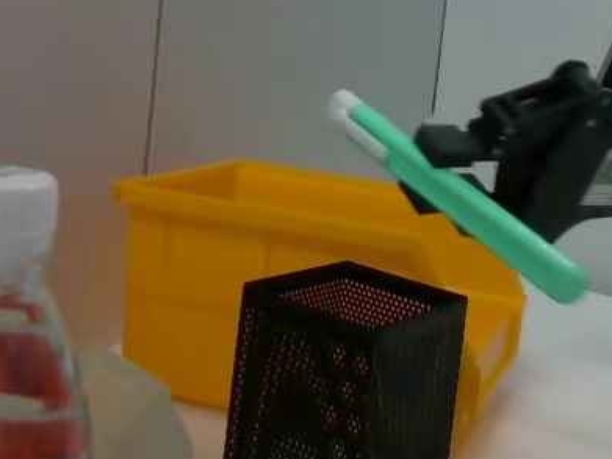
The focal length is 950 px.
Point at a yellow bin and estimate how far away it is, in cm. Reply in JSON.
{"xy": [215, 227], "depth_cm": 52.7}
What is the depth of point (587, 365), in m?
0.696
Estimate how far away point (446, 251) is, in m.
0.623
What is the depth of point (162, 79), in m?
0.635
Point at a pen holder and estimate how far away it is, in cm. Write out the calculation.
Location: (346, 364)
Edges: (235, 360), (458, 382)
Apparent span = sqrt((458 - 235)**2 + (382 - 360)**2) = 224 px
Real span ~ 9.7 cm
Distance from the camera = focal length * real span / apparent span = 950 * 9.7 / 224 = 41.1 cm
